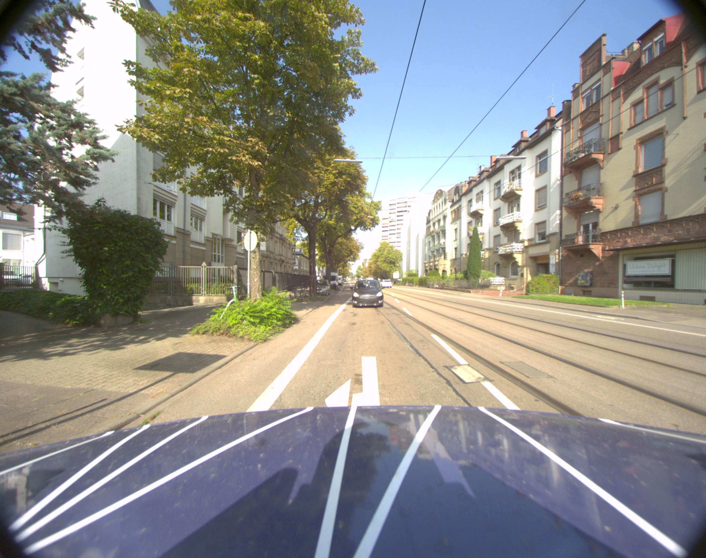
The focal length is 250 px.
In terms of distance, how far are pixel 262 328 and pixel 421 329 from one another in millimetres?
4809

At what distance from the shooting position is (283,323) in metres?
8.09

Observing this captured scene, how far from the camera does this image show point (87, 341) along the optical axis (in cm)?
604

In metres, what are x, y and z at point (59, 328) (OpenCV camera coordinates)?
(-8.62, 1.37, 7.25)

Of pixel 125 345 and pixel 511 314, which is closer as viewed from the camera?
pixel 125 345

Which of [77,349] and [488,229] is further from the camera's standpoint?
[488,229]

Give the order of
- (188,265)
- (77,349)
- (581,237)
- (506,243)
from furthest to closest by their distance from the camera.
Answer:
(506,243), (581,237), (188,265), (77,349)

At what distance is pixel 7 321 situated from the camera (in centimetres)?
813

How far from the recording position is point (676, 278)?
1471 centimetres

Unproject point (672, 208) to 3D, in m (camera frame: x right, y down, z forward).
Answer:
(19.09, -4.40, 14.87)

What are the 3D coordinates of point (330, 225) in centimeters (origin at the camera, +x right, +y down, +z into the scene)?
(-244, -567, 2509)

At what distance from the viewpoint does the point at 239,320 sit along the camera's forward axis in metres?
6.63

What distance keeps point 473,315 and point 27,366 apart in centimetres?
1304

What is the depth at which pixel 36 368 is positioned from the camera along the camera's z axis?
4.29 metres

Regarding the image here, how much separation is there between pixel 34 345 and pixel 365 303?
1074 cm

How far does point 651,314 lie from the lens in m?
11.8

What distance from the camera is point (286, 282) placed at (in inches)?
1055

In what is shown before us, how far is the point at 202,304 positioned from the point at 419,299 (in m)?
14.8

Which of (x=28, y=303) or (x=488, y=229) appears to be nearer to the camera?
(x=28, y=303)

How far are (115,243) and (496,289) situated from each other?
33.5 metres

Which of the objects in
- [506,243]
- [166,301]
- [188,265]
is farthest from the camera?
[506,243]

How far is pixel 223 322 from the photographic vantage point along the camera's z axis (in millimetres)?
6628

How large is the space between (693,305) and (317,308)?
833 inches
